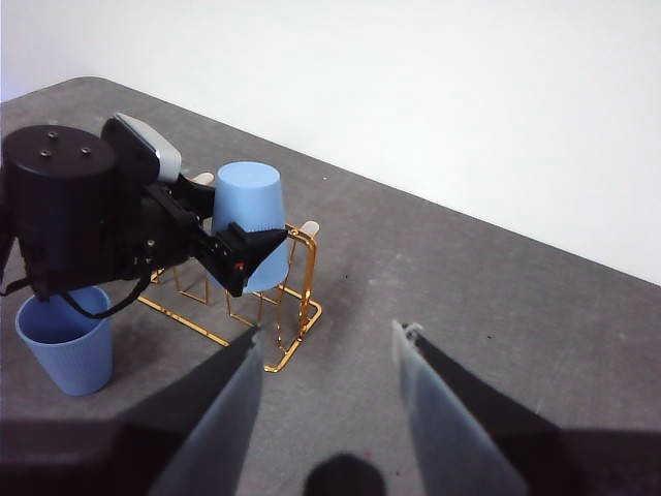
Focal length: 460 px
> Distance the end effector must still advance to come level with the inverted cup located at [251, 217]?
23.6 cm
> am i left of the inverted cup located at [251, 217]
no
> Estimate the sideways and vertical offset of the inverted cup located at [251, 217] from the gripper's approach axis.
left 6.8 cm; down 3.9 cm
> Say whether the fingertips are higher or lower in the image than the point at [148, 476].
higher
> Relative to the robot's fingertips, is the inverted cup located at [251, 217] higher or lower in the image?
higher
